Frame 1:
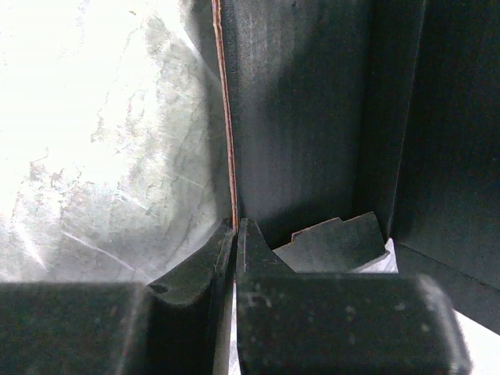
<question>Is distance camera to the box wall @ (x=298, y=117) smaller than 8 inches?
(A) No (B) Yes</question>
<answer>B</answer>
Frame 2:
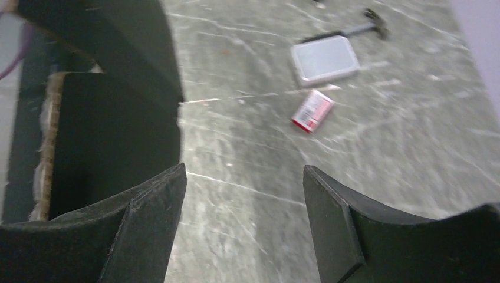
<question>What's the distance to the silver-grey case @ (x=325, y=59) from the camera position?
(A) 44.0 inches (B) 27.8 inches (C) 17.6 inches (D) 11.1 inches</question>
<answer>C</answer>
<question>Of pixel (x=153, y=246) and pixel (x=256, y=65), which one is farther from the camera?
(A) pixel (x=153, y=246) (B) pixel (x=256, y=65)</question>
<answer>B</answer>
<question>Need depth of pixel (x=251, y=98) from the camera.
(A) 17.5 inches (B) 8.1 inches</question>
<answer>A</answer>
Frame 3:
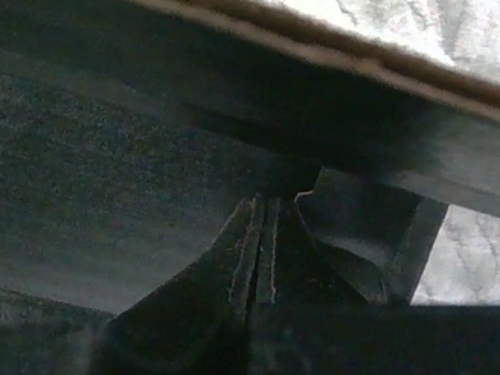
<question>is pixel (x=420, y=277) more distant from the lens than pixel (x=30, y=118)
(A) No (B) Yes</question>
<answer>B</answer>
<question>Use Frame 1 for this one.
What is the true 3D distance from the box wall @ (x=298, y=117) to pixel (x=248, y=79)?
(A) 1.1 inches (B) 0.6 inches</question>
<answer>A</answer>
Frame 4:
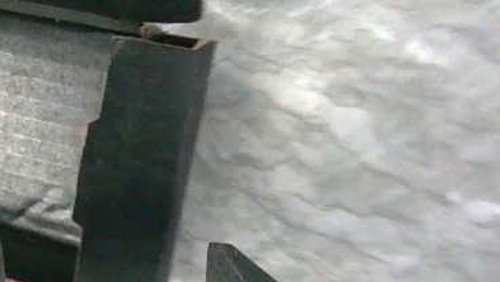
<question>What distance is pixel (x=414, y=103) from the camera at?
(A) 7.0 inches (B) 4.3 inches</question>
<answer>A</answer>
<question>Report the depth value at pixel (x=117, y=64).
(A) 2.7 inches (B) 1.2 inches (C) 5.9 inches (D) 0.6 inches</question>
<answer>C</answer>
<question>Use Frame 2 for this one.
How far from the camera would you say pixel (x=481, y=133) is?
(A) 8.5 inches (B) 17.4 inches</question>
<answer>B</answer>
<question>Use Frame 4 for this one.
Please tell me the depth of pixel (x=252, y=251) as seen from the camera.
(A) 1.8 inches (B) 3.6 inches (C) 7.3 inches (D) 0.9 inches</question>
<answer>C</answer>
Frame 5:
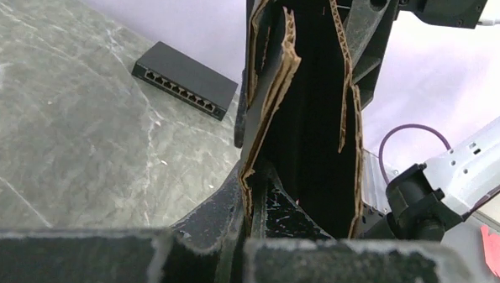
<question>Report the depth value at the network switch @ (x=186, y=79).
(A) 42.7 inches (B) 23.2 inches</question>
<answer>B</answer>
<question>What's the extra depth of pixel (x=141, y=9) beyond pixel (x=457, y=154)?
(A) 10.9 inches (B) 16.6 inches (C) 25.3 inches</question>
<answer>A</answer>
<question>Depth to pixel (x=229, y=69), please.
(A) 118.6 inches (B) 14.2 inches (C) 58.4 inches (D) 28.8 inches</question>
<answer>D</answer>
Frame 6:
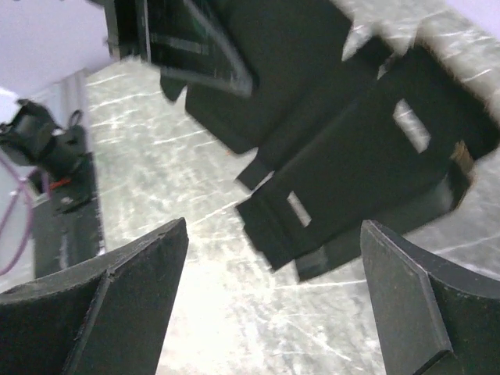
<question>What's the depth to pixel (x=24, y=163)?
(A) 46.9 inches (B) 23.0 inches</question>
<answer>B</answer>
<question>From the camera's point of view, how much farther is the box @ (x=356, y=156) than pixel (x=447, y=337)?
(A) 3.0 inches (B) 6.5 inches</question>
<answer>B</answer>
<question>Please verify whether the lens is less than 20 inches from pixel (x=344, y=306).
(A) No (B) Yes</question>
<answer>B</answer>
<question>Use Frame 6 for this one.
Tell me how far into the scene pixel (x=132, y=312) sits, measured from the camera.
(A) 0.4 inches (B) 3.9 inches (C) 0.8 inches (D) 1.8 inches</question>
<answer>B</answer>
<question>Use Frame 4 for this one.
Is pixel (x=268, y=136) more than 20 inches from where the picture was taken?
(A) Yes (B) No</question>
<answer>B</answer>
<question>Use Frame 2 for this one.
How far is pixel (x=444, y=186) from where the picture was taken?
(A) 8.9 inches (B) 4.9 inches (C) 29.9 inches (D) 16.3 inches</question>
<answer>D</answer>
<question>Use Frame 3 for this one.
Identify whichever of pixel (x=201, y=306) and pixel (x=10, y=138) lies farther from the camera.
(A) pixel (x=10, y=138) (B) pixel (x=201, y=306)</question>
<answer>A</answer>
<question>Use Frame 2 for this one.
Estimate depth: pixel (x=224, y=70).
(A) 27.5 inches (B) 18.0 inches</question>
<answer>B</answer>
